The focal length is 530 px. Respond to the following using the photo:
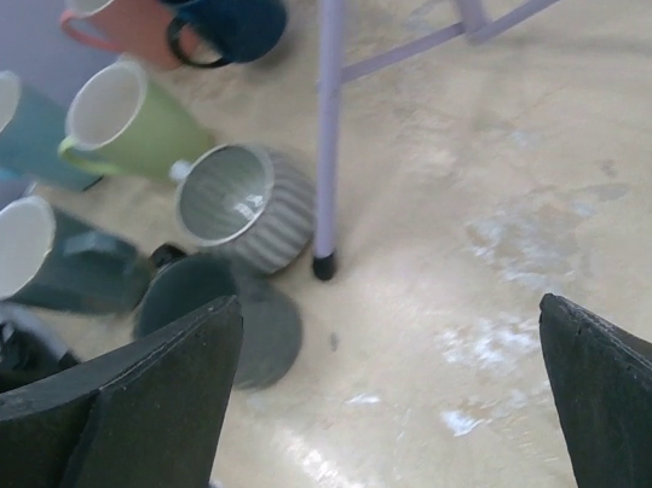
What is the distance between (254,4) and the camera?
45.0cm

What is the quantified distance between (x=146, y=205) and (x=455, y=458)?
380 millimetres

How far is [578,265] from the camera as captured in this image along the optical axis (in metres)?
0.335

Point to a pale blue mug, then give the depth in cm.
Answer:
(1,128), 49.4 cm

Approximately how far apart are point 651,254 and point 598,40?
0.176 meters

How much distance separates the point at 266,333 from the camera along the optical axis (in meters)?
0.367

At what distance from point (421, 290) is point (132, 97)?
30.0cm

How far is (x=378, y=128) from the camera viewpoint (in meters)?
0.448

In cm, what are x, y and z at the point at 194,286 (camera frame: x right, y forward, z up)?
(-9.6, 40.6, -3.2)

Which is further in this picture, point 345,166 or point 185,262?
point 345,166

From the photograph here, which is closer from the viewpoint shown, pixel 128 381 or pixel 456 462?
pixel 128 381

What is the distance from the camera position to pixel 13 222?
0.438 meters

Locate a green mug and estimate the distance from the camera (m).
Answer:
(131, 116), 0.480 m

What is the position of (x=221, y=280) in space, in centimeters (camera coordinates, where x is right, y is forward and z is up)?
(-7.6, 40.4, -2.7)

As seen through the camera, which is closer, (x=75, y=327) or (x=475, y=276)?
(x=475, y=276)

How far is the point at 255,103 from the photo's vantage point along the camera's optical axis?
0.523 m

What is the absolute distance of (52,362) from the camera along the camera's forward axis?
0.525m

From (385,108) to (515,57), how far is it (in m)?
0.115

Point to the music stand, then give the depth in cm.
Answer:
(328, 105), 32.0 cm

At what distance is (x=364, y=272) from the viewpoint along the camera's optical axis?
0.410 m
